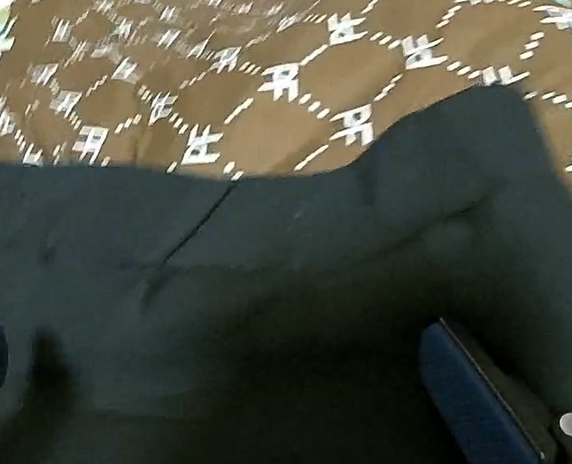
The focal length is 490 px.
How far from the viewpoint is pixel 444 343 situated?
106 millimetres

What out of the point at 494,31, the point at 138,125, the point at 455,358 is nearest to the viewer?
the point at 455,358

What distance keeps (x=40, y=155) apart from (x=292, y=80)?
7.89 inches

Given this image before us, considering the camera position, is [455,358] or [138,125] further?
[138,125]

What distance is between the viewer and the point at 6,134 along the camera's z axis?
366mm

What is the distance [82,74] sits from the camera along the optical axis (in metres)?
0.425

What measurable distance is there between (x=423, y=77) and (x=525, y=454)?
26.8cm

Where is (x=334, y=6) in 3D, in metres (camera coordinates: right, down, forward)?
(0.044, -0.184, 0.377)

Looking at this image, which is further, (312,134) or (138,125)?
(138,125)

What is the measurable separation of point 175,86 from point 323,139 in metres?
0.157

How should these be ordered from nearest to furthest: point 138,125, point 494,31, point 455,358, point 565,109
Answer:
point 455,358 < point 565,109 < point 494,31 < point 138,125

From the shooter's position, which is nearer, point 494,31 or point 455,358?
point 455,358

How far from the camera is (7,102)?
1.342ft

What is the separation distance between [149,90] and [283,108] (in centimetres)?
14.4

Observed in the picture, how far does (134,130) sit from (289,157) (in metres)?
0.140

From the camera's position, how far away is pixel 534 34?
0.273 meters

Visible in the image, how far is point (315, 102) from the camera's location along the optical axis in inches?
12.62

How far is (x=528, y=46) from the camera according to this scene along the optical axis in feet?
0.886

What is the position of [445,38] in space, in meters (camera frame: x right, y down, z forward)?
(0.110, -0.126, 0.303)

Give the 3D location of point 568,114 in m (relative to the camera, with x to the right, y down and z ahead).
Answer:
(0.158, -0.059, 0.235)

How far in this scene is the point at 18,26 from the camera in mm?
652

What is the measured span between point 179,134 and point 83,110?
0.107 metres

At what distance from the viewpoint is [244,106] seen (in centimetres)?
33.6
